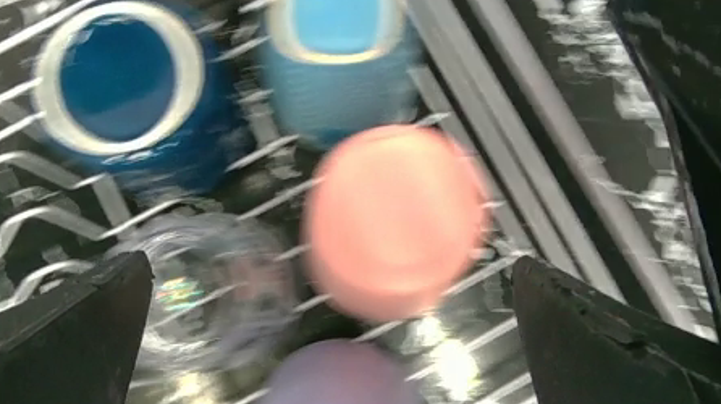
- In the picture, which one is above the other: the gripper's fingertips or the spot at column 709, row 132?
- The spot at column 709, row 132
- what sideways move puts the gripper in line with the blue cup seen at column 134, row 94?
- 9.0 centimetres left
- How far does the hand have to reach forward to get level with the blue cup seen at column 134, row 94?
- Roughly 13.1 centimetres
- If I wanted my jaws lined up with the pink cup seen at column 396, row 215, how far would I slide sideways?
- 2.1 centimetres right
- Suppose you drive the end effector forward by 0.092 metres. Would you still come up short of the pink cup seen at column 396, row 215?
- No
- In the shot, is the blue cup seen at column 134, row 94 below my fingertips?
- No
